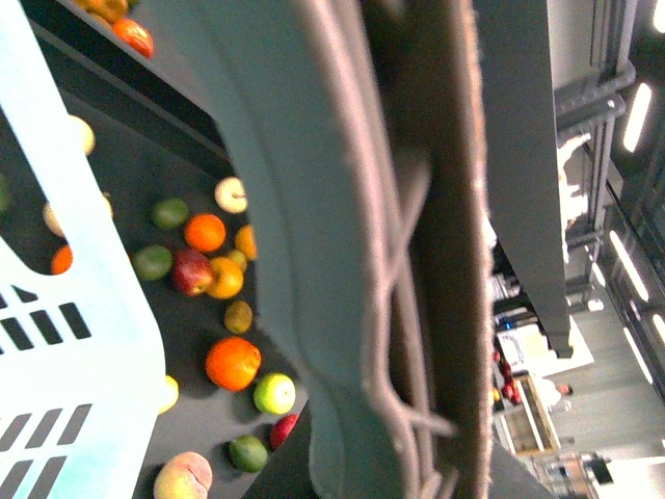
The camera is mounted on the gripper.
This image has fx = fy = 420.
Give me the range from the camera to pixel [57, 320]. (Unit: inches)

8.9 inches

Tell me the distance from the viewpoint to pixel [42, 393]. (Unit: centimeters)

23.3 centimeters

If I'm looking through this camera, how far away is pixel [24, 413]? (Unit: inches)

9.0 inches

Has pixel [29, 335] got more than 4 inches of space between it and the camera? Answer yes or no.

Yes

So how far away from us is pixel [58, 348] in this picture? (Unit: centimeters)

24.1 centimeters

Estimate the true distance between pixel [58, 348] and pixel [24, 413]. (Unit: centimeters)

3.7 centimeters

